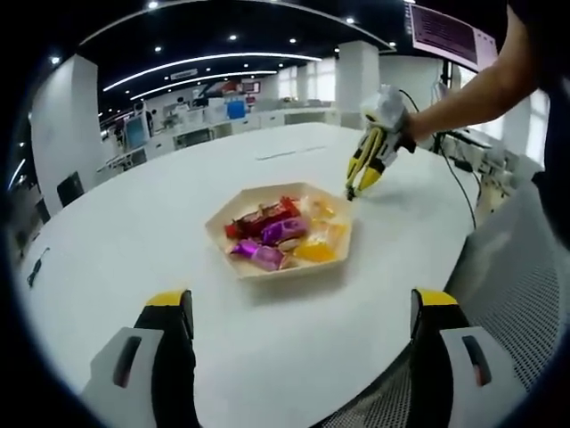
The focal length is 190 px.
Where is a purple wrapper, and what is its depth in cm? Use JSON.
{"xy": [281, 231], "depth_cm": 24.8}
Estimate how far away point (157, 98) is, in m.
4.11
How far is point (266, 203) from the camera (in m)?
0.34
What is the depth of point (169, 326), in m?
0.06
